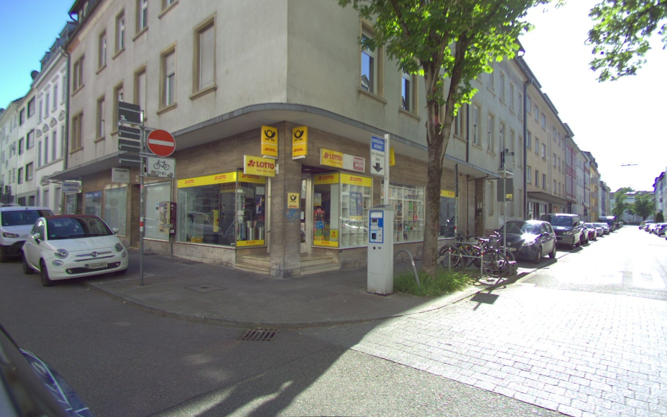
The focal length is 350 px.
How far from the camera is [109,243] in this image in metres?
8.04

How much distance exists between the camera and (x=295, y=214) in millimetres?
8233

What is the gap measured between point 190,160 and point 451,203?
11177mm

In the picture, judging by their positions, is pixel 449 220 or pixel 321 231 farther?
pixel 449 220

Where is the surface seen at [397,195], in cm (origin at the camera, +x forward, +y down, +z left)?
(1183, -41, -238)

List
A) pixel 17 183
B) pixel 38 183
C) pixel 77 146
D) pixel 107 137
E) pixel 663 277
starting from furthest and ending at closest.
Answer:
pixel 17 183
pixel 38 183
pixel 77 146
pixel 107 137
pixel 663 277

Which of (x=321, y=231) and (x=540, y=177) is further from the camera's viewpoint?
(x=540, y=177)

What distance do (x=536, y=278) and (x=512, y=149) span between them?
17.3 meters

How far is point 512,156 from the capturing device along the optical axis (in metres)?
22.0

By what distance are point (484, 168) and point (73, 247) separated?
15162 millimetres

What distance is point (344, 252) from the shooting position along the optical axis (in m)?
9.60

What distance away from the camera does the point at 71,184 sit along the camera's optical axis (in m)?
18.7

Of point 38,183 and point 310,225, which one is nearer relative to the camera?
point 310,225

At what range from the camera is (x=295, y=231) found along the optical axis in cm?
820

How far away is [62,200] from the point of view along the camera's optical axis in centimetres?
2189

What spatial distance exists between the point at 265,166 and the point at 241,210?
234 cm

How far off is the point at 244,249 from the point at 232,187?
1.95 metres

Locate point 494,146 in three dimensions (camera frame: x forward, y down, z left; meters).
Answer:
(20.34, -3.47, -9.78)

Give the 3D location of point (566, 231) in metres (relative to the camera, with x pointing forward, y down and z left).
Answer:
(18.83, 1.27, -12.94)

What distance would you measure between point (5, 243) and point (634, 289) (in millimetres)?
17184

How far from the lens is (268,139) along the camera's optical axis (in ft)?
26.1

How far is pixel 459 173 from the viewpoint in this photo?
52.6 ft

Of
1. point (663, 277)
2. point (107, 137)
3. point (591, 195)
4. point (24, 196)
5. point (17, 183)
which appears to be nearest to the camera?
point (663, 277)
